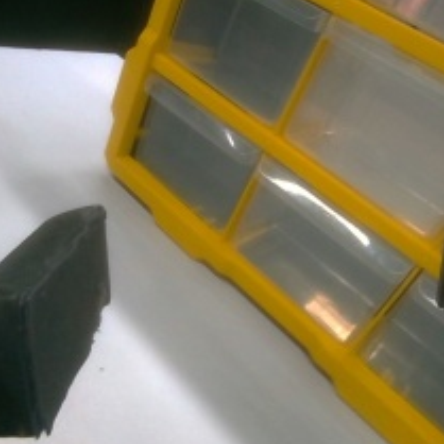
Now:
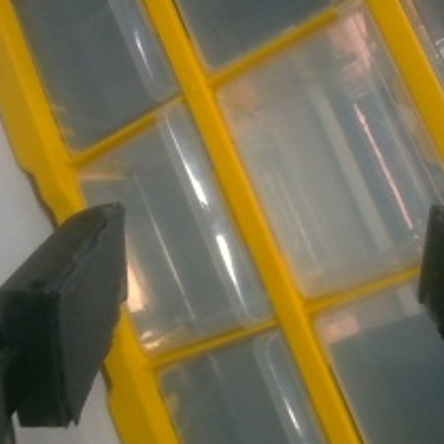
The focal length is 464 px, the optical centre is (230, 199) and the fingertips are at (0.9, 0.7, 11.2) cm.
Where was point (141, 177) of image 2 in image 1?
[278, 224]
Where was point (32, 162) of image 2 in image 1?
[199, 251]
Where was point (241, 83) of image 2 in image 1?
[300, 115]
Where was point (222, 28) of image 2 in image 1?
[269, 89]
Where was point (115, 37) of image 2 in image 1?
[204, 142]
